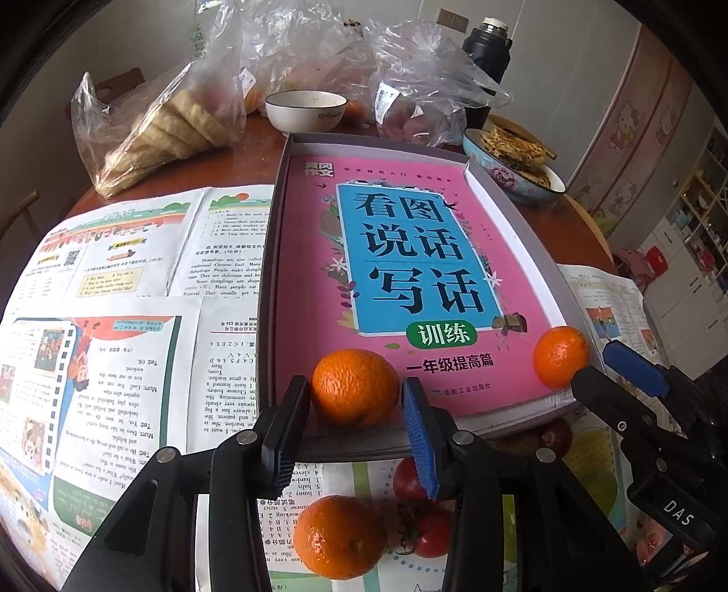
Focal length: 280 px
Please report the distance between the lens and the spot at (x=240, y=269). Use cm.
Estimated at 19.2cm.
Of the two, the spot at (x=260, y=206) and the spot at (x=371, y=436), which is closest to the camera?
The spot at (x=371, y=436), by the look of it.
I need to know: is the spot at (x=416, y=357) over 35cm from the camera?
No.
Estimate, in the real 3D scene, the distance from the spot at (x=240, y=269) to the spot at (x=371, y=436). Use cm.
approx 14.7cm
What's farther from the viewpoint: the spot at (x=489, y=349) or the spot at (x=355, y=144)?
That would be the spot at (x=355, y=144).
